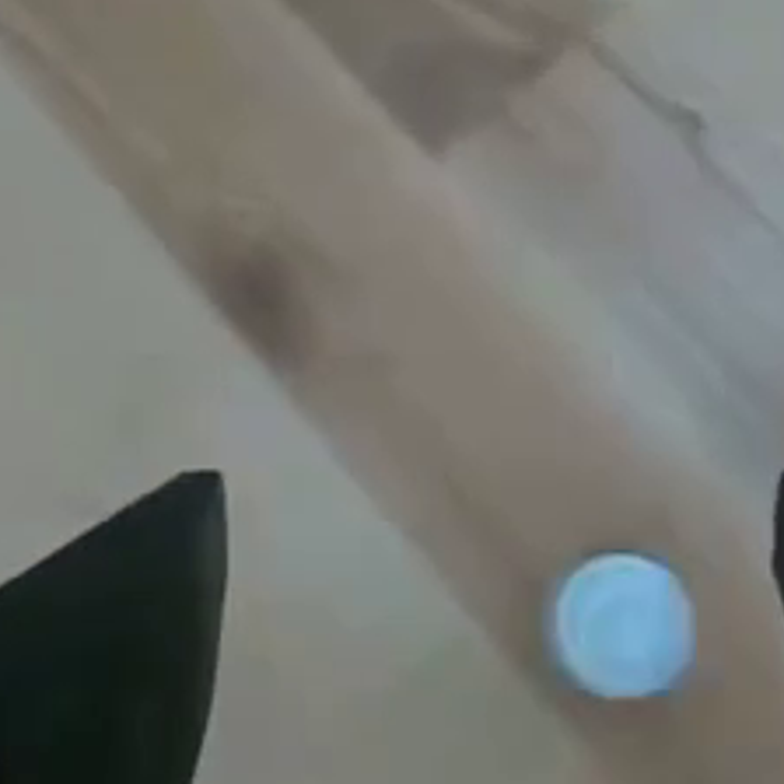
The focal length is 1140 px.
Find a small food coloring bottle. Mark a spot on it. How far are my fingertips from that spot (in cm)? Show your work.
Where the fingertips would meet: pixel (502, 510), depth ≈ 10.9 cm
Small food coloring bottle: pixel (621, 624), depth ≈ 13.5 cm
Forward = object depth − fingertip depth = 13.5 − 10.9 = 2.6 cm
Right of the fingertips ≈ 1.7 cm
Down from the fingertips ≈ 1.8 cm
Total distance = √(forward² + right² + down²) = √(2.6² + 1.7² + 1.8²) = 3.6 cm
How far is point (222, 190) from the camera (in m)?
0.194
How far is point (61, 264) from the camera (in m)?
0.195
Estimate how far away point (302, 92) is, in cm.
19.6
